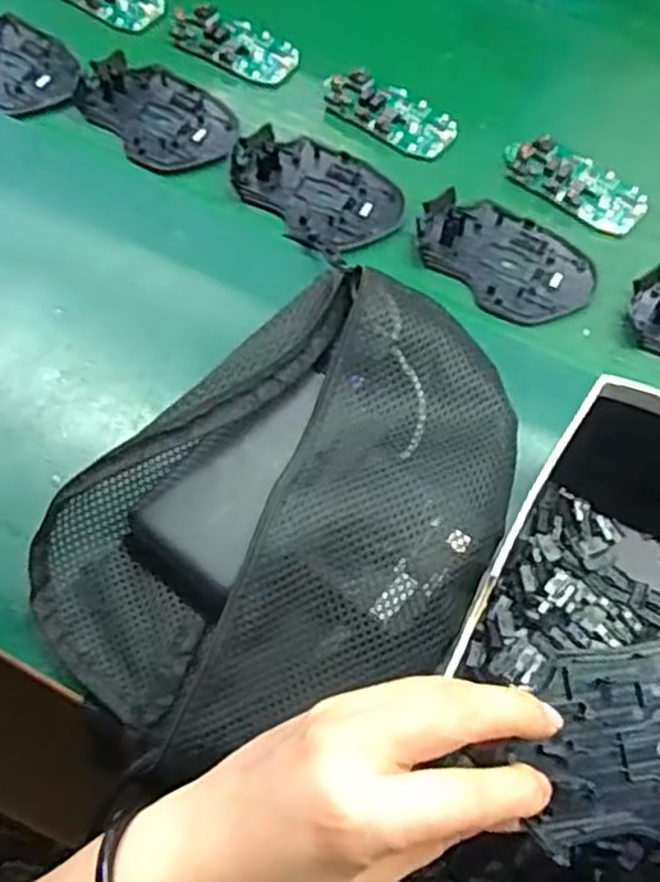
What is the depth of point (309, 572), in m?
0.37
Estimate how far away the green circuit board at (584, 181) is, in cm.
51.3
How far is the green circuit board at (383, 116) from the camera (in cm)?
53.5
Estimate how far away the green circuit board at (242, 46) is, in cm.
55.9
